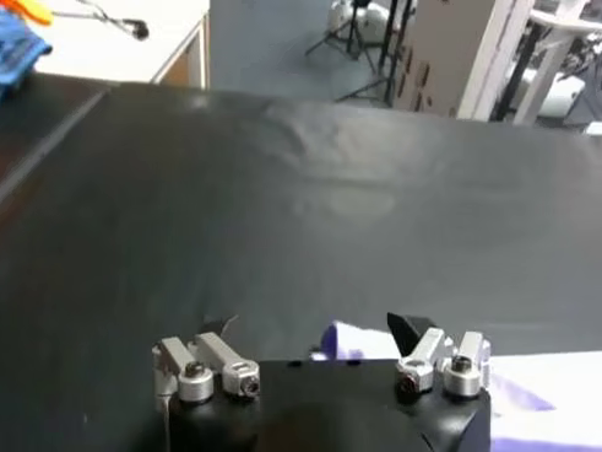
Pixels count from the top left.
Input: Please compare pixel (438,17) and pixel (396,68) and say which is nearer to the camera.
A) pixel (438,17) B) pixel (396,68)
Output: A
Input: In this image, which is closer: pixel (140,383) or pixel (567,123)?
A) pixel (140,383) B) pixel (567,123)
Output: A
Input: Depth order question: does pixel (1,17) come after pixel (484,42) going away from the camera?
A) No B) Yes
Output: A
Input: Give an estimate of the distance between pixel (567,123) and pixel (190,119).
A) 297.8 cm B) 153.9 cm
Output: A
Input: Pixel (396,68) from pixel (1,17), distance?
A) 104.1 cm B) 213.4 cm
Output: B
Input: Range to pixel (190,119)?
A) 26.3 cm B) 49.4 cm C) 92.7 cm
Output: B
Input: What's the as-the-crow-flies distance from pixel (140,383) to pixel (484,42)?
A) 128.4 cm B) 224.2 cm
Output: A
